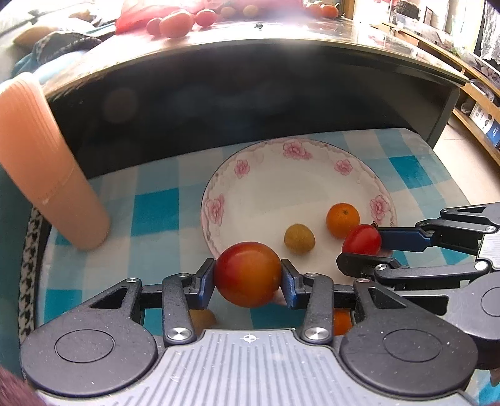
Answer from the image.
Question: Would turning the camera to the right make the orange fruit seen at (342, 217) drift toward the edge of the frame?
Answer: no

Question: Compared with panning right, does panning the camera left carry less or more chance of the orange fruit seen at (342, 217) blocking the middle of the view?
Answer: less

Question: Would the test x < width / 2 evaluate to true for the peach ribbed cup seen at (80, 213)?
Answer: yes

Question: To slide the yellow-green fruit seen at (299, 239) until it touches the peach ribbed cup seen at (80, 213), which way, right or left, must the yellow-green fruit seen at (299, 239) be pushed as seen in the image?
Answer: left

